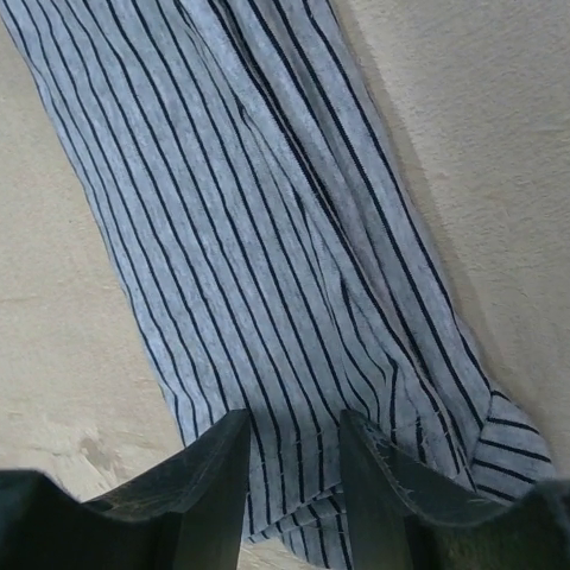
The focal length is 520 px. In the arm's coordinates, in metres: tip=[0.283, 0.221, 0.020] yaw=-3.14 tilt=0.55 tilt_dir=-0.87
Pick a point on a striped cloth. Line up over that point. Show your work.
Striped cloth: at (204, 95)
Where the gripper would land: (300, 406)
Error right in the picture ≈ -0.028 m
Error up in the picture ≈ 0.086 m
Picture right, in the arm's axes = (cos(yaw), sin(yaw)) = (cos(-3.14), sin(-3.14)) = (-1.000, -0.002)
Picture up, in the arm's axes = (-sin(yaw), cos(yaw)) = (0.002, -1.000)
Move = error right * picture right + error up * picture up = -0.028 * (-1.000, -0.002) + 0.086 * (0.002, -1.000) = (0.028, -0.086) m
New position = tip + move = (0.283, 0.221) + (0.028, -0.086) = (0.311, 0.135) m
Distance to move = sqrt(0.028^2 + (-0.086)^2) = 0.090 m
Lined up to begin with (within 0.02 m)? 0.090 >= 0.02, so no
